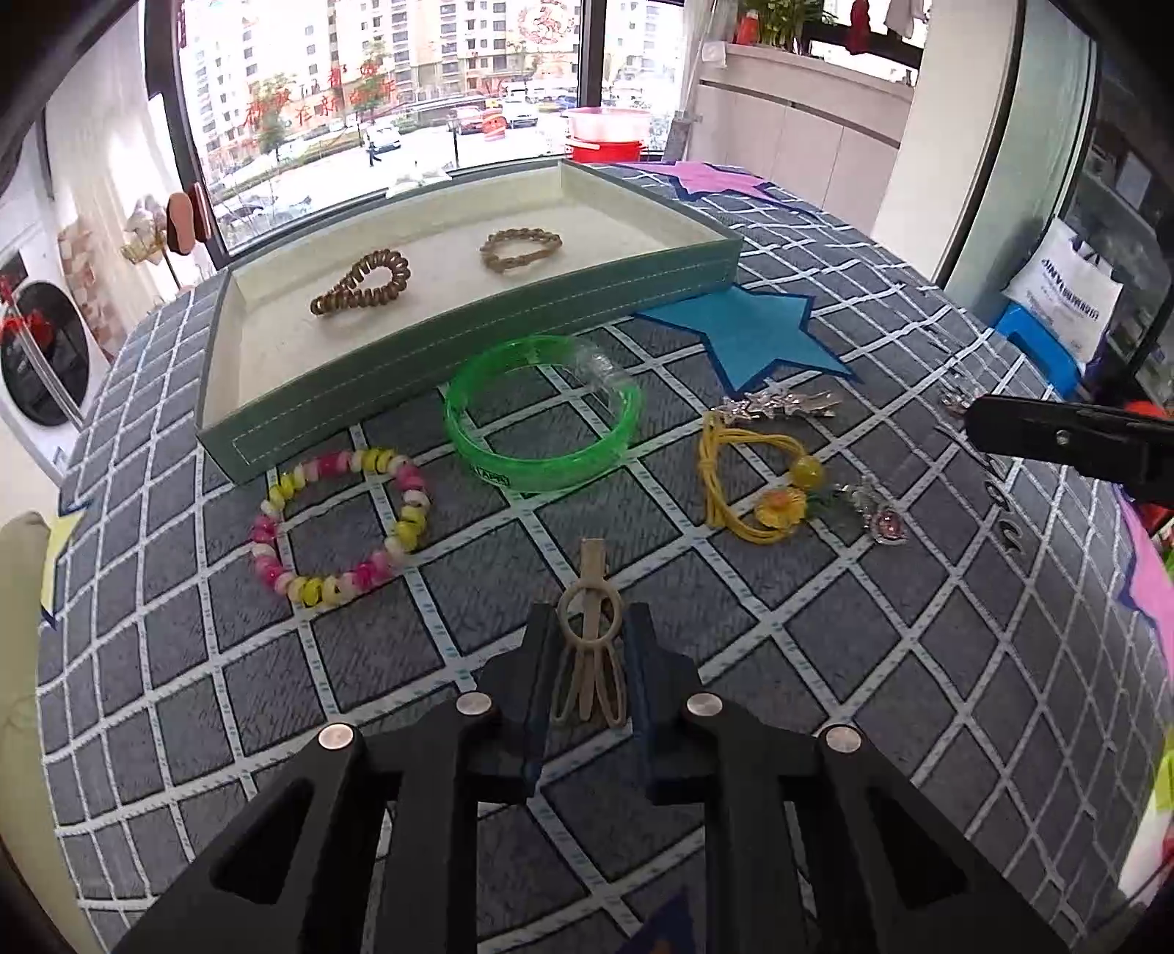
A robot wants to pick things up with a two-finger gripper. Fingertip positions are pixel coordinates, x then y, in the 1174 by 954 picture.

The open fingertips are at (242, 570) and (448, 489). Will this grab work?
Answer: Yes

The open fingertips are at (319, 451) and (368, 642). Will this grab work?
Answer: No

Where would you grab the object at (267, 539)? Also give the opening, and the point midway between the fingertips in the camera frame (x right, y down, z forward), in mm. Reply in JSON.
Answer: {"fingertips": [[245, 546], [450, 510]], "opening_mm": 85, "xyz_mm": [-89, 10, 140]}

